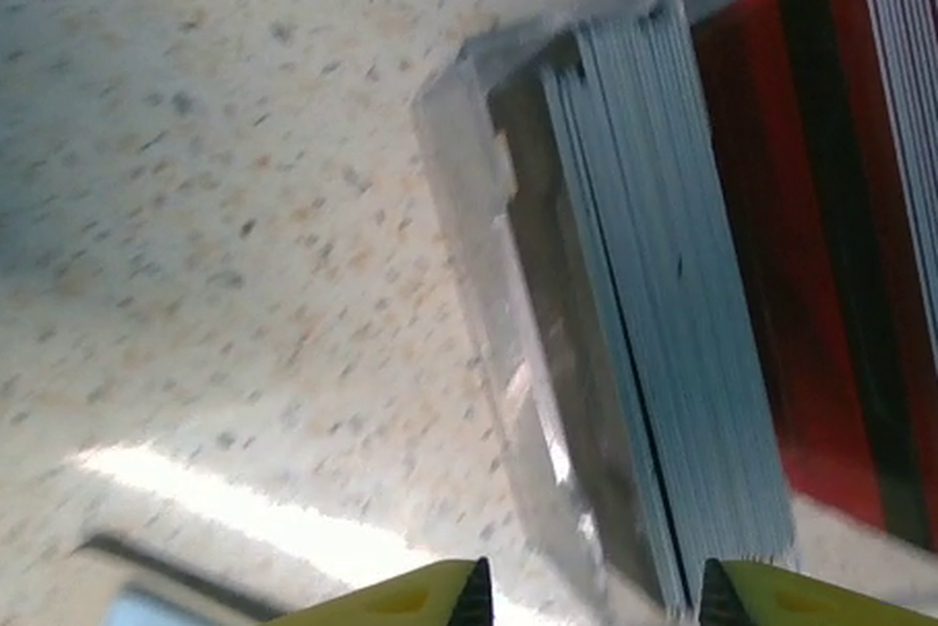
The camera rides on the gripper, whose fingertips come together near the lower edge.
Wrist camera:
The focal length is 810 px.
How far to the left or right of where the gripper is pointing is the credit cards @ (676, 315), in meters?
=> 0.012 meters right
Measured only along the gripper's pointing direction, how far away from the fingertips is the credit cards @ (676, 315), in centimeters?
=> about 3.7 centimeters
